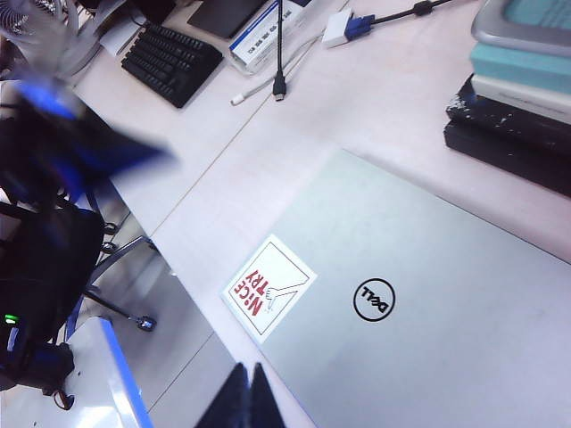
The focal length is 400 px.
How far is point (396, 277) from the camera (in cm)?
37.6
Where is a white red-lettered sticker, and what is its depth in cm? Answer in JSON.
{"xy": [267, 287], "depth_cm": 45.4}
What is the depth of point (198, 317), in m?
1.54
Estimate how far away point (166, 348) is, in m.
1.56
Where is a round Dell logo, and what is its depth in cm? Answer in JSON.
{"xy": [373, 300], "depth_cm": 37.8}
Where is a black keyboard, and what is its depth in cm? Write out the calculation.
Location: (170, 61)
Opposite edges: (150, 88), (189, 36)
Apparent size = √((189 - 150)² + (88 - 36)²) = 65 px
Physical size ≈ 13.1 cm
Depth = focal length × physical size / apparent size = 400 × 13.1 / 65 = 80.6 cm
